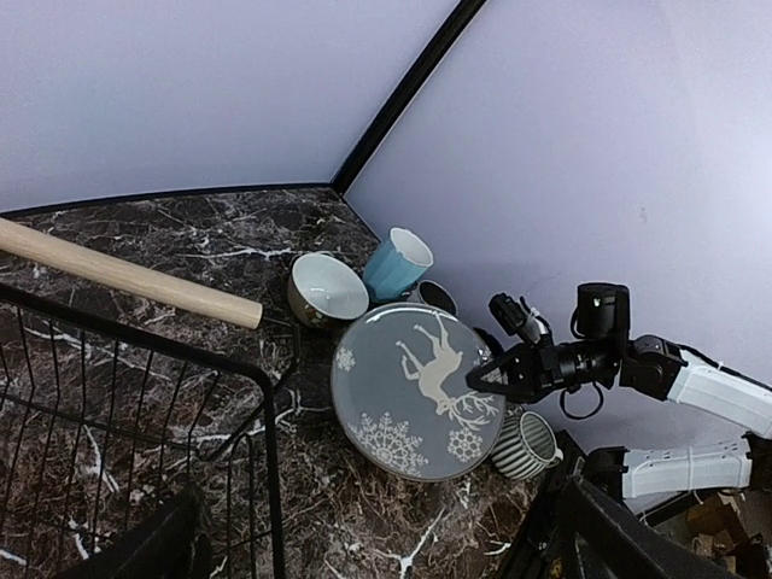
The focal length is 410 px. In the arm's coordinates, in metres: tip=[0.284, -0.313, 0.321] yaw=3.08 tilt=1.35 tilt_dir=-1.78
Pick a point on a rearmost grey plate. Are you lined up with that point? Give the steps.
Rearmost grey plate: at (408, 410)
Spot straight below the gripper: below the picture
Error right in the picture ≈ 0.184 m
Error up in the picture ≈ 0.231 m
Picture right, in the arm's axes = (cos(yaw), sin(yaw)) = (cos(3.08), sin(3.08)) = (-0.998, 0.062)
Picture up, in the arm's axes = (-sin(yaw), cos(yaw)) = (-0.062, -0.998)
Move = error right × picture right + error up × picture up = 0.184 × (-0.998, 0.062) + 0.231 × (-0.062, -0.998) = (-0.198, -0.219) m
Goal = tip + move = (0.284, -0.313) + (-0.198, -0.219) = (0.086, -0.532) m
Length of the move = √((-0.198)² + (-0.219)²) = 0.295 m
Lined up (within 0.02 m)? 0.295 ≥ 0.02, so no
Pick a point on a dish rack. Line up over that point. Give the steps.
Dish rack: at (122, 415)
Spot straight below the gripper: below the picture
Error right in the picture ≈ -0.099 m
Error up in the picture ≈ 0.146 m
Picture right, in the arm's axes = (cos(yaw), sin(yaw)) = (cos(3.08), sin(3.08)) = (-0.998, 0.062)
Picture up, in the arm's axes = (-sin(yaw), cos(yaw)) = (-0.062, -0.998)
Move = error right × picture right + error up × picture up = -0.099 × (-0.998, 0.062) + 0.146 × (-0.062, -0.998) = (0.090, -0.152) m
Goal = tip + move = (0.284, -0.313) + (0.090, -0.152) = (0.374, -0.465) m
Length of the move = √(0.090² + (-0.152)²) = 0.177 m
Already lined up (within 0.02 m)? 0.177 ≥ 0.02, so no
